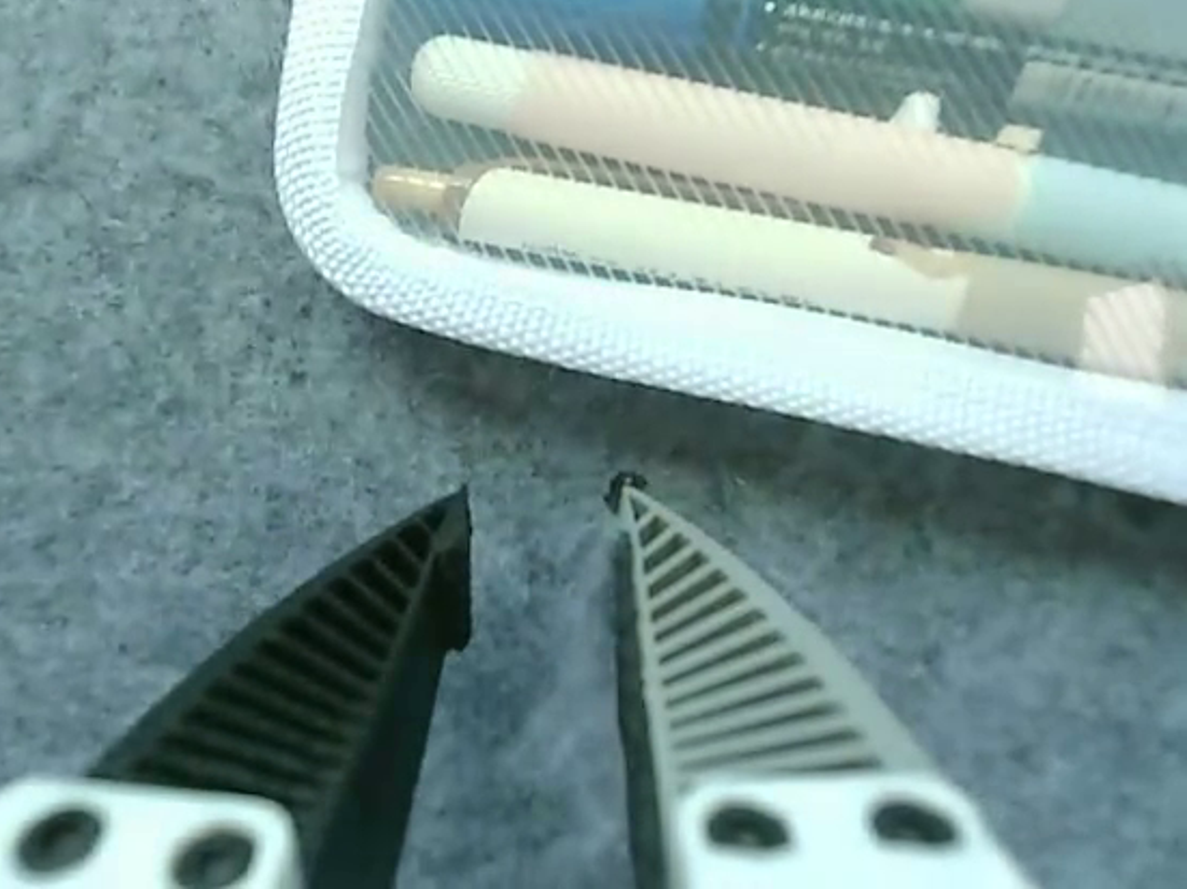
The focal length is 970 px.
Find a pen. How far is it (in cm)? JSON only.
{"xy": [1088, 319], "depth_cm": 12.5}
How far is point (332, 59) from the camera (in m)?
0.132
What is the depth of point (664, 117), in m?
0.130
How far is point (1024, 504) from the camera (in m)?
0.123
